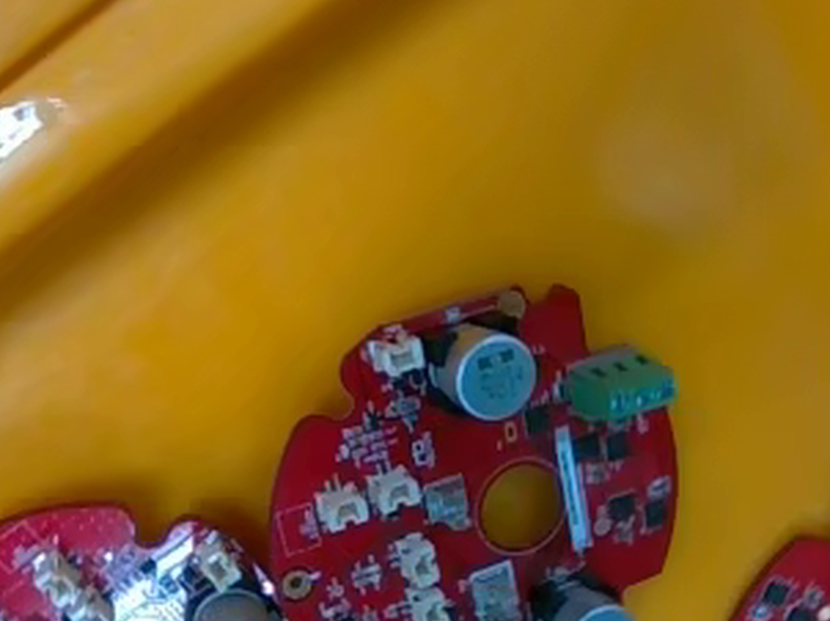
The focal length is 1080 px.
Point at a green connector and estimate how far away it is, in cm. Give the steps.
Position in the image: (619, 383)
Endpoints: (569, 401), (668, 368)
Apparent span = sqrt((668 - 569)**2 + (401 - 368)**2) = 104 px
True span ~ 2.0 cm
Distance from the camera = focal length * true span / apparent span = 1080 * 2.0 / 104 = 20.8 cm
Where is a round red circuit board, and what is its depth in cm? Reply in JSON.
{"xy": [75, 603], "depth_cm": 21.1}
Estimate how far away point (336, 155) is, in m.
0.203
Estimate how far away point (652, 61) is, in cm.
20.5
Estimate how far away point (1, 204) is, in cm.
14.1
